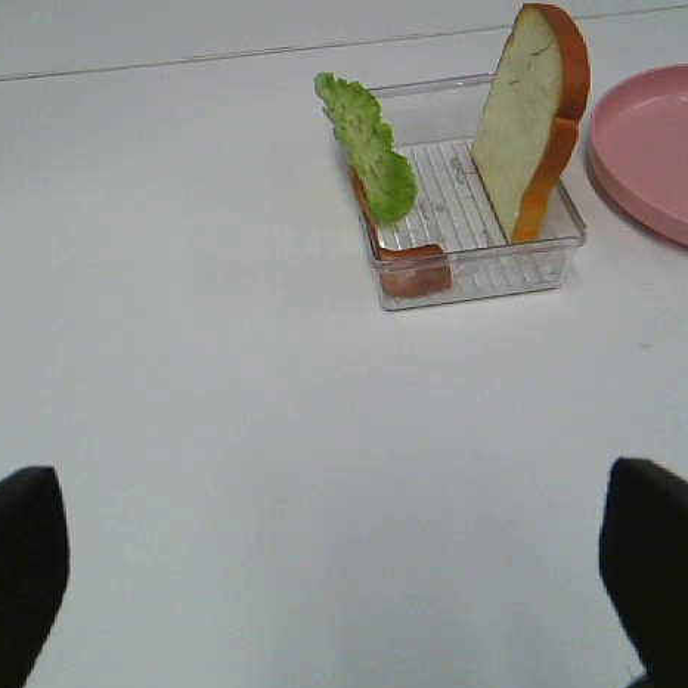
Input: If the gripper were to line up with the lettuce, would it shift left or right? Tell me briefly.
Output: Right, as far as I can tell.
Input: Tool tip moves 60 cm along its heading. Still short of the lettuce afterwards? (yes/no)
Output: No.
